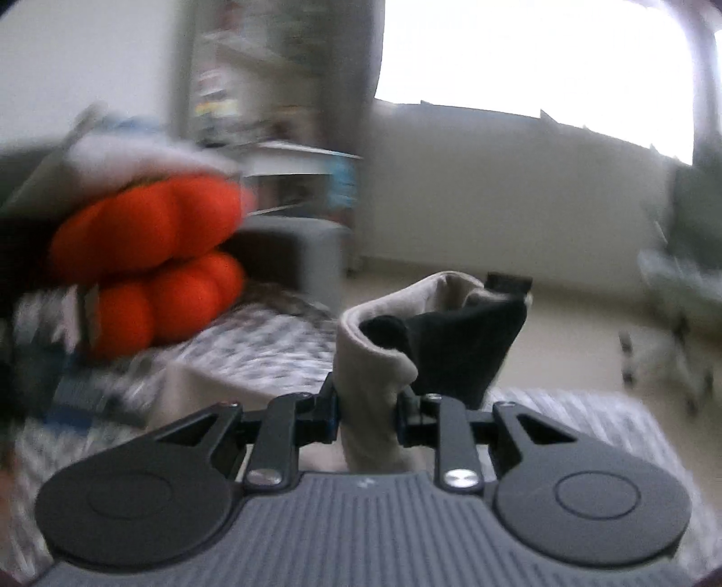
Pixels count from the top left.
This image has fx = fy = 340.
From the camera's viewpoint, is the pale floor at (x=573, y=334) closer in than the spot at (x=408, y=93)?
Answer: yes
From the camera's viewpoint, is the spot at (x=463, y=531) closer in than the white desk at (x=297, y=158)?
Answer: yes
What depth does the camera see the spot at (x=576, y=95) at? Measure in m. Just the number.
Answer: 1.457
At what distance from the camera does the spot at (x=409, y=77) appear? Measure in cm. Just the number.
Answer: 174.2
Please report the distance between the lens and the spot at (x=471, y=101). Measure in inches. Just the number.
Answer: 66.4
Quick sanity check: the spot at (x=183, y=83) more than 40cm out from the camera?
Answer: yes
